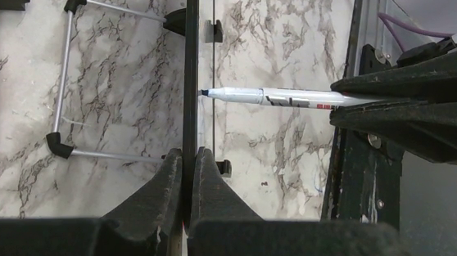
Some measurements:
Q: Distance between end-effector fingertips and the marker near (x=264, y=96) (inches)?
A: 2.5in.
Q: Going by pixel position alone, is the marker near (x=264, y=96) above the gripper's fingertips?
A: Yes.
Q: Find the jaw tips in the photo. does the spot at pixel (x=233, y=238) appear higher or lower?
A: Lower.
